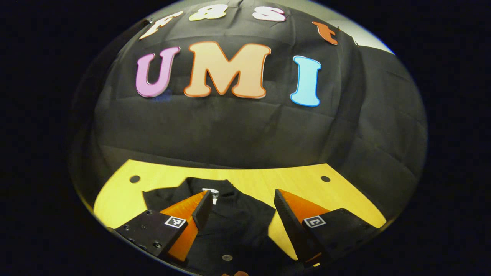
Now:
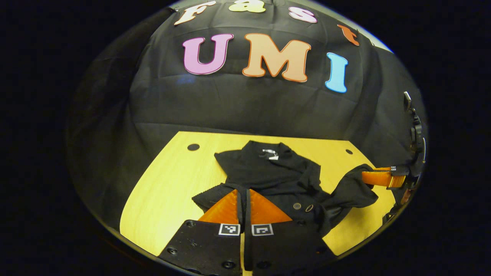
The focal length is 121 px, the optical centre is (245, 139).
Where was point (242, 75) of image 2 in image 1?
[185, 96]
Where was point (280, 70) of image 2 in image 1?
[229, 85]
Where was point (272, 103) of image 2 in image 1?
[221, 127]
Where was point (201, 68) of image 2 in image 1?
[149, 90]
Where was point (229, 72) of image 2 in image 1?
[174, 93]
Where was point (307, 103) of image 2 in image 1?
[267, 123]
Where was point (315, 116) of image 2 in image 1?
[280, 139]
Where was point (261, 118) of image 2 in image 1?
[209, 145]
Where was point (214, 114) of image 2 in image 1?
[161, 141]
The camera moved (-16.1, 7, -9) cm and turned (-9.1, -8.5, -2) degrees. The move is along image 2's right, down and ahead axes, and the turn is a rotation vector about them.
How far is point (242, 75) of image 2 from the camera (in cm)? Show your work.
Match in image 1: (185, 96)
Lens distortion: too large to triangulate
Depth by eye: about 52.0 cm
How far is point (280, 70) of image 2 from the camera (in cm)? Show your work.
Match in image 1: (229, 85)
Lens distortion: too large to triangulate
Depth by eye: about 49.2 cm
